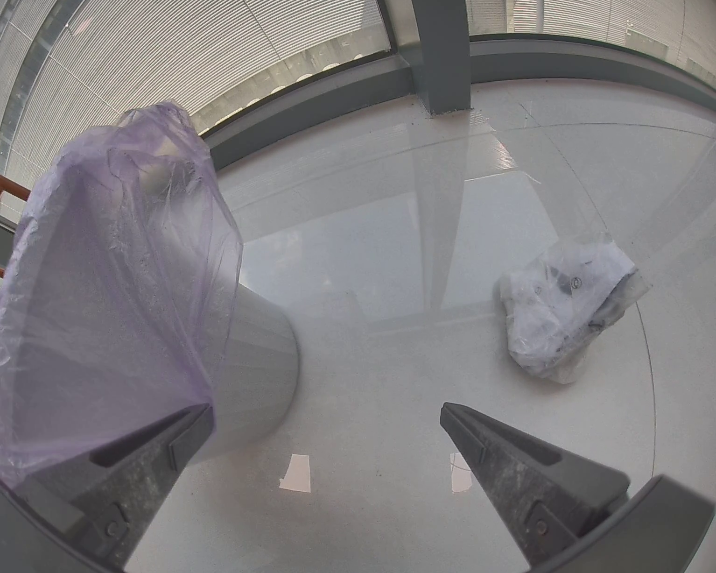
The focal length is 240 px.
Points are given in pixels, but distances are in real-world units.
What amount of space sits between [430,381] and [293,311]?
16.1 cm

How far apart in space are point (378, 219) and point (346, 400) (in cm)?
19.9

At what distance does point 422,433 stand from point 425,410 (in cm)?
2.1

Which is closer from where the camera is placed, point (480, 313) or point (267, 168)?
point (480, 313)

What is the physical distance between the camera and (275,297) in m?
0.279

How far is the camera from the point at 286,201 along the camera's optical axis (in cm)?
32.9

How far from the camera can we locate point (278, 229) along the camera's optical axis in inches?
12.39

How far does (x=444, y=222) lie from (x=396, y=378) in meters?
0.168

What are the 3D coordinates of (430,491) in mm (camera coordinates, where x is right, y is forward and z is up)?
(69, 170, -178)

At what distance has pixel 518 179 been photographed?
9.68 inches

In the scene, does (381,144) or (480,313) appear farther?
(381,144)

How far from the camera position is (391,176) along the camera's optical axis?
11.54 inches

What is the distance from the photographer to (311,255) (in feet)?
0.934

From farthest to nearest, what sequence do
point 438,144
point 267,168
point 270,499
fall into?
point 267,168 > point 438,144 > point 270,499

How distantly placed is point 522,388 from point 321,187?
0.328m

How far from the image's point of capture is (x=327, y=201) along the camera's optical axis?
30.7cm

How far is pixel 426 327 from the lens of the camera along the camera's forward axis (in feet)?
0.731

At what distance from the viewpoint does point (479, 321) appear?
0.693ft

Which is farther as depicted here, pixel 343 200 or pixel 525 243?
pixel 343 200

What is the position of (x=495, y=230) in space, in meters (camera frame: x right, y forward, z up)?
(0.145, 0.234, 0.058)

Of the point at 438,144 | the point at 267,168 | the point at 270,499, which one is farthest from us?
the point at 267,168

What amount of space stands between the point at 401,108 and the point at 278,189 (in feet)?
0.776

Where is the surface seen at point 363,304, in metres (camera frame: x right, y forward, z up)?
(0.006, 0.247, -0.018)
